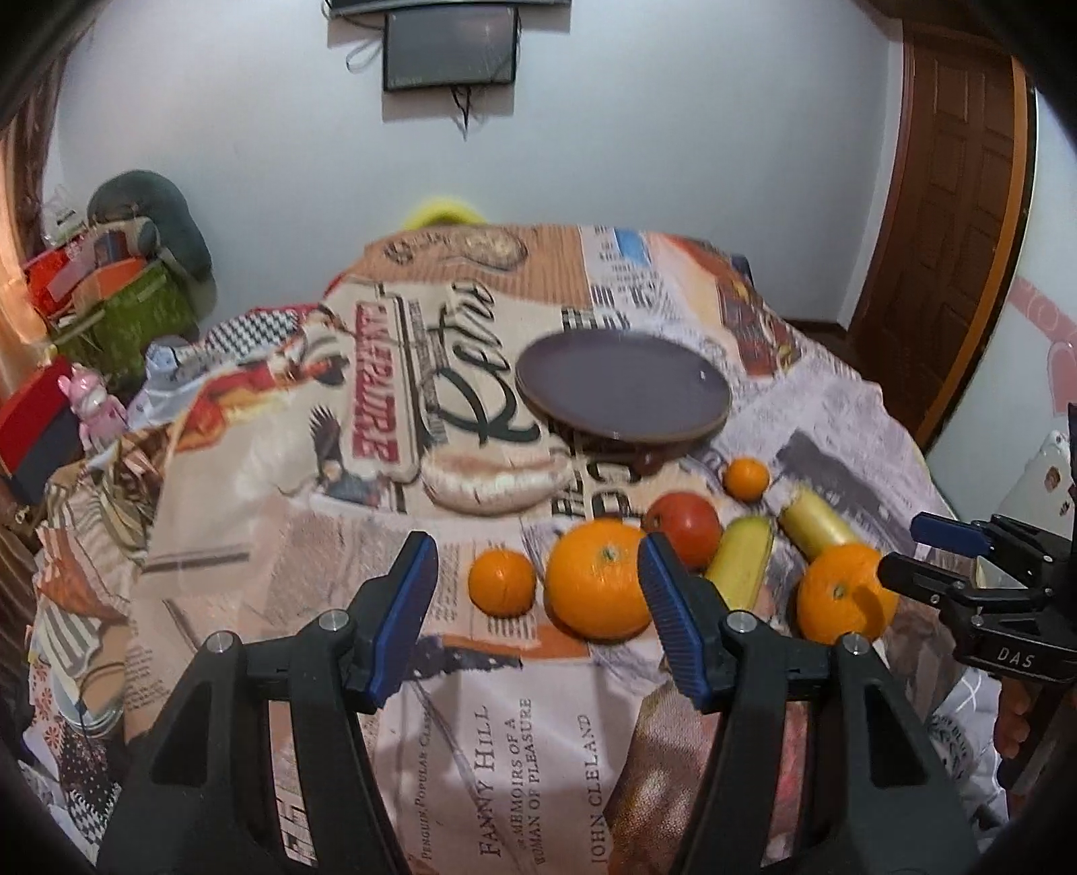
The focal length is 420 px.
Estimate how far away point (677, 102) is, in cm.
103.8
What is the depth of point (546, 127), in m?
1.058
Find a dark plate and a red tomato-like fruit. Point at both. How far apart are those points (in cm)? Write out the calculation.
Dark plate: pixel (630, 387), depth: about 36.8 cm
Red tomato-like fruit: pixel (686, 517), depth: about 21.6 cm
Gap in the image plane: about 8.8 cm
Depth gap = 36.8 - 21.6 = 15.2 cm
Straight-line distance = sqrt(gap in the image plane^2 + depth gap^2) = sqrt(8.8^2 + 15.2^2) = 17.6 cm
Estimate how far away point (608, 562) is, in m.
0.188
